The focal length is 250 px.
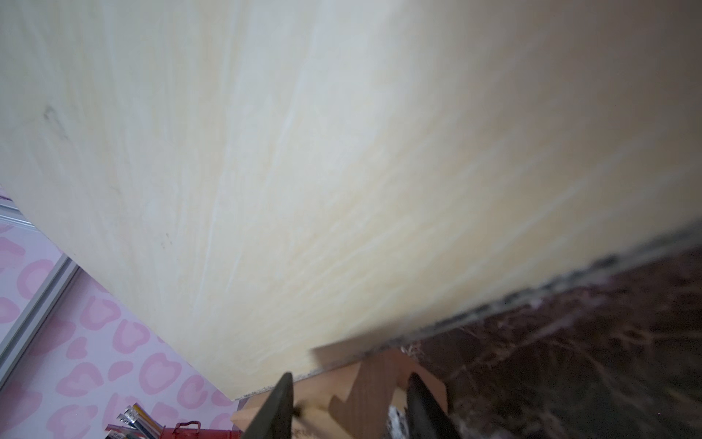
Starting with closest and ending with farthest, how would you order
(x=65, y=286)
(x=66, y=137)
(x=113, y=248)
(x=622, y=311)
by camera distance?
1. (x=622, y=311)
2. (x=66, y=137)
3. (x=113, y=248)
4. (x=65, y=286)

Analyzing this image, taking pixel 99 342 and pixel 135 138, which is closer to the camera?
pixel 135 138

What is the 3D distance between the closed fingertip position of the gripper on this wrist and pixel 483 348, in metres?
0.055

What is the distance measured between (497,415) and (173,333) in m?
0.237

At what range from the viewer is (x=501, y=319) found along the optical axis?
98 mm

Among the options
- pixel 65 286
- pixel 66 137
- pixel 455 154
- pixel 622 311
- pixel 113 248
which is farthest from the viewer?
pixel 65 286

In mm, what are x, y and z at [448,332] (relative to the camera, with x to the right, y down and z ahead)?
(48, 50, 118)

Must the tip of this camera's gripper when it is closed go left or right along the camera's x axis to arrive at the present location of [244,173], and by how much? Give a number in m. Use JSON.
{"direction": "left", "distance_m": 0.024}

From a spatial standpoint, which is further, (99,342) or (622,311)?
(99,342)

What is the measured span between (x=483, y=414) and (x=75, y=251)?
1.007 ft

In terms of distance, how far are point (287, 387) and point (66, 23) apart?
0.110 m

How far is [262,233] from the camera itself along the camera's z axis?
0.065m

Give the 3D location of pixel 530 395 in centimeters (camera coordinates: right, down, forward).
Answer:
(6.1, 5.5, 8.2)

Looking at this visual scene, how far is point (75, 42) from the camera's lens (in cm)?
6.2

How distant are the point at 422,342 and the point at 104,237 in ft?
0.632

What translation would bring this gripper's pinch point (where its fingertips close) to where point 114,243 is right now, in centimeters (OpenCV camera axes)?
(-13.7, -3.8, 4.8)

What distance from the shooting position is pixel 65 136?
9.6 cm

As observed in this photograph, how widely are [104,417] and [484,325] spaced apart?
70.6 cm

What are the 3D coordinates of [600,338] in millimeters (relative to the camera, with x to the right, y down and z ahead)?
(74, 32, 72)

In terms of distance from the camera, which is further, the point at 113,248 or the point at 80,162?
the point at 113,248

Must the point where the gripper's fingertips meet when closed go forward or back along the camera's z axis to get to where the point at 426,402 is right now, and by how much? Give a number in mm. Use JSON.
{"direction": "back", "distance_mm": 22}

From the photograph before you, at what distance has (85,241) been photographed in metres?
0.173

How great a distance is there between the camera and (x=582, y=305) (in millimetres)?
78

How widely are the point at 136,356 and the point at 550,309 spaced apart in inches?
27.84

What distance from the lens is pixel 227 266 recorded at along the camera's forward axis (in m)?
0.088

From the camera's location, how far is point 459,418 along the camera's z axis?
0.330 feet

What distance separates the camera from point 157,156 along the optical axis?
0.071 meters
